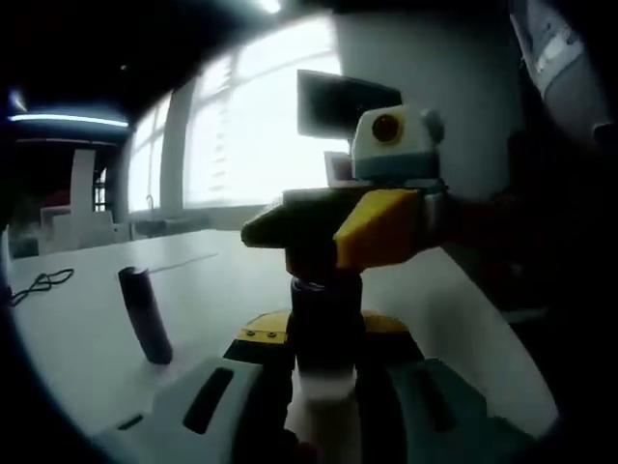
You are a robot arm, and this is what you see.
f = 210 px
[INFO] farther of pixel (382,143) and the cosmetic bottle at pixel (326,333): Pixel (382,143).
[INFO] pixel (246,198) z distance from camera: 159 centimeters.
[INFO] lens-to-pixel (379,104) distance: 94 centimeters.
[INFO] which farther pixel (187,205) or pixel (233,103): Pixel (187,205).
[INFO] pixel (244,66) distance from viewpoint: 153 centimeters.
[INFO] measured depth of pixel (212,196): 174 centimeters.
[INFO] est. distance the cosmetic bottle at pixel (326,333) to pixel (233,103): 209 centimeters.
